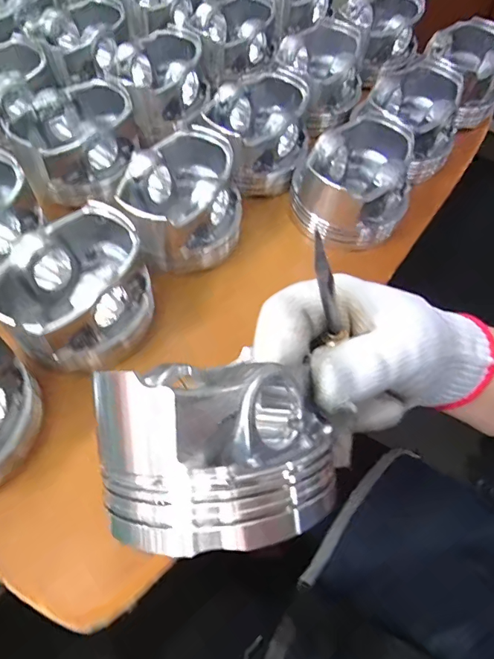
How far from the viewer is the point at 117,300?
23.6 cm

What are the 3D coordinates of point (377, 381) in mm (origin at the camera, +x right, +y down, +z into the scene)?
(51, 20, 169)

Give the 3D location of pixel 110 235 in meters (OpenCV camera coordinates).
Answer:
(-0.082, -0.057, 0.261)

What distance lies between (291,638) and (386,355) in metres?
0.382

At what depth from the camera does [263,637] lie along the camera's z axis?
44.5cm

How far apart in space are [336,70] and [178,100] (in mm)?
120

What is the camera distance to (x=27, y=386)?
218 mm

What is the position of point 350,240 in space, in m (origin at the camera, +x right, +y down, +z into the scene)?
(0.069, -0.059, 0.289)

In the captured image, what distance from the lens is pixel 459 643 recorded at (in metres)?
0.300

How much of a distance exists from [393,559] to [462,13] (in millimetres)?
1152

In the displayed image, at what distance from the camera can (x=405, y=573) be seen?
16.15 inches

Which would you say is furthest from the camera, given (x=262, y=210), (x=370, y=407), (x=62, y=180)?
(x=262, y=210)

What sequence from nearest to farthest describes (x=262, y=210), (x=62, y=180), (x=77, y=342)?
(x=77, y=342) < (x=62, y=180) < (x=262, y=210)

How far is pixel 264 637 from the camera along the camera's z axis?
444 mm

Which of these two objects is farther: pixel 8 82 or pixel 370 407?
pixel 8 82

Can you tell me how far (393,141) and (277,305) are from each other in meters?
0.190

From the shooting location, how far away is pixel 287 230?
307 mm

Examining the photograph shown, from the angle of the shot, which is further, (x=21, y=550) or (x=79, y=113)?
(x=79, y=113)

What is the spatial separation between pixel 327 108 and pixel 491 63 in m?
0.128

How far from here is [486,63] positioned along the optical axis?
0.333m

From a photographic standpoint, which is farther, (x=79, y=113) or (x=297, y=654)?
(x=297, y=654)

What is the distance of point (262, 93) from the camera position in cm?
32.3

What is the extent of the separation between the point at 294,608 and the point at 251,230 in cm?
40.3
